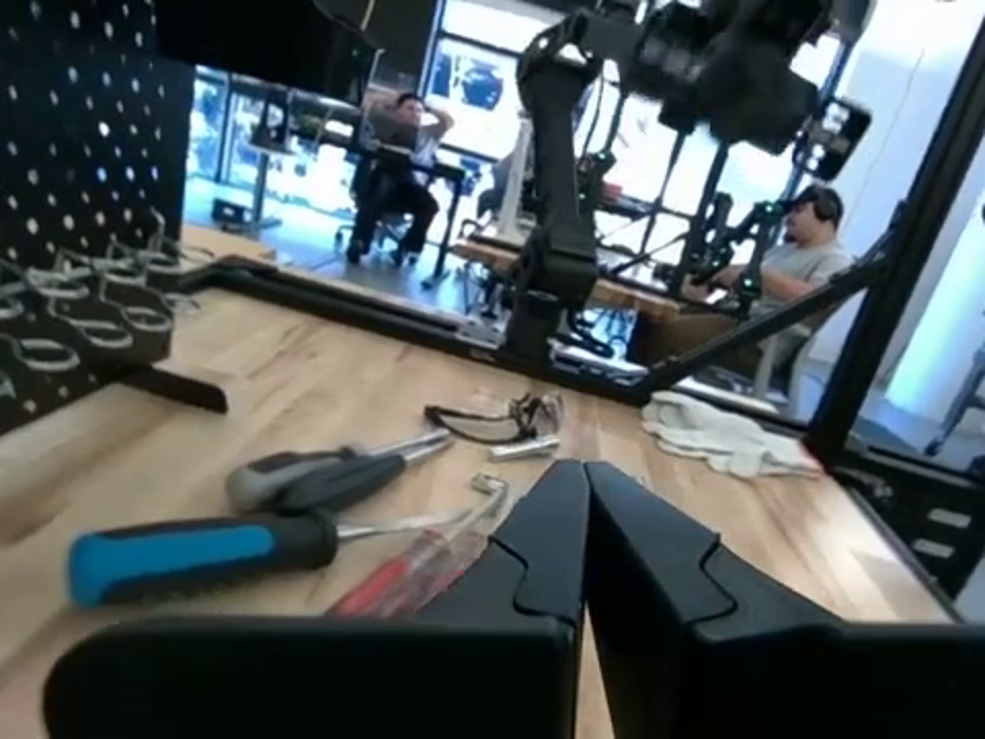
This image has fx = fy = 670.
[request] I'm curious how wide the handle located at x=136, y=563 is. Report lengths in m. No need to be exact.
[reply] Maybe 0.03 m.
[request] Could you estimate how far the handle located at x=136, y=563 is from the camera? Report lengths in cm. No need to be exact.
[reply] I'd estimate 30 cm.
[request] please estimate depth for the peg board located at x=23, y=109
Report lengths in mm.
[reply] 313 mm from the camera.
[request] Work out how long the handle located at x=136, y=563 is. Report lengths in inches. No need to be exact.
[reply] About 5 in, I think.
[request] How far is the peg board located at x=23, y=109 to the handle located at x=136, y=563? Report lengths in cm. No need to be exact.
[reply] Best guess: 22 cm.
